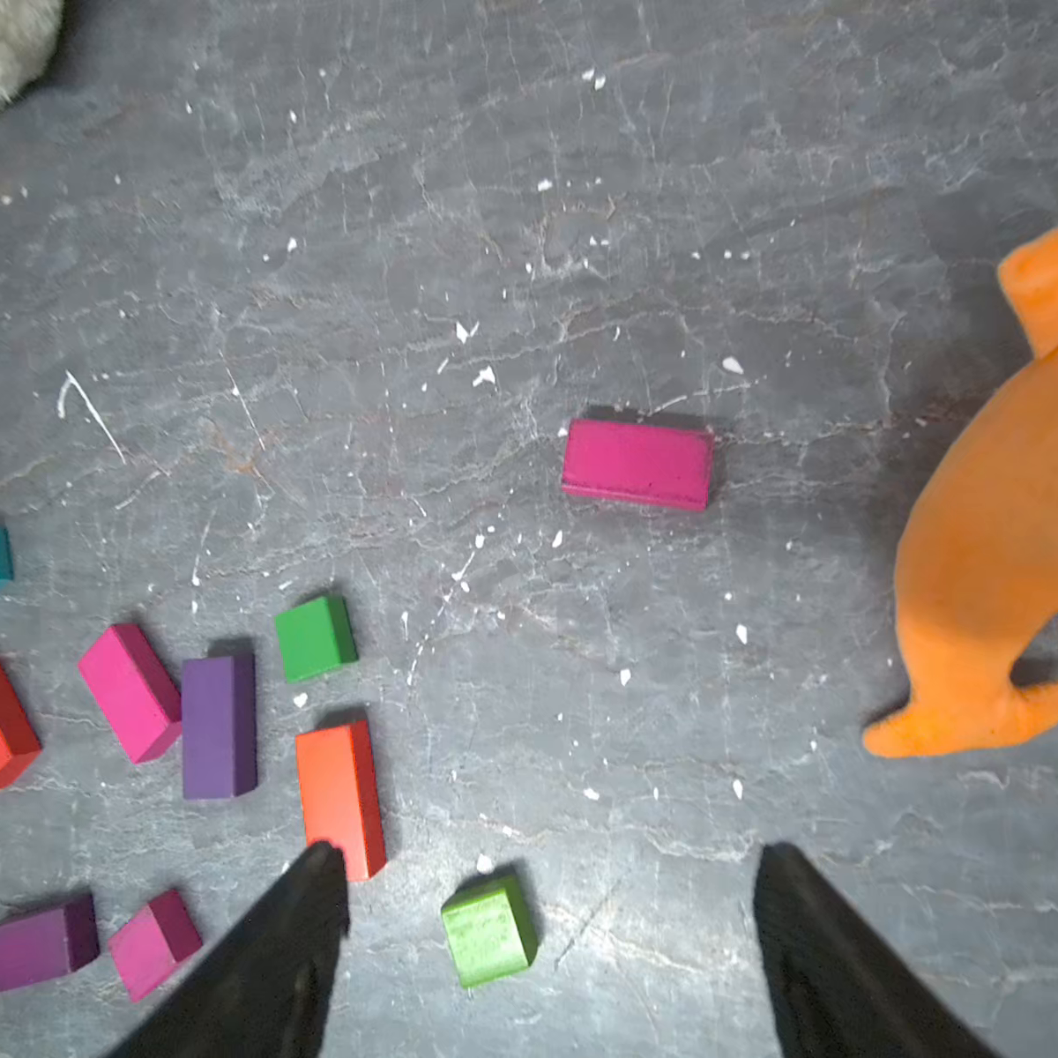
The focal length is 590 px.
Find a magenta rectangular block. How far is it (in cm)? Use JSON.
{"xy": [639, 465], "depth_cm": 24.4}
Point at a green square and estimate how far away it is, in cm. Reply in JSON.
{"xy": [316, 641], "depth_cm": 27.0}
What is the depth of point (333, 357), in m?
0.301
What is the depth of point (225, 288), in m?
0.321
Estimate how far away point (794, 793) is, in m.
0.231
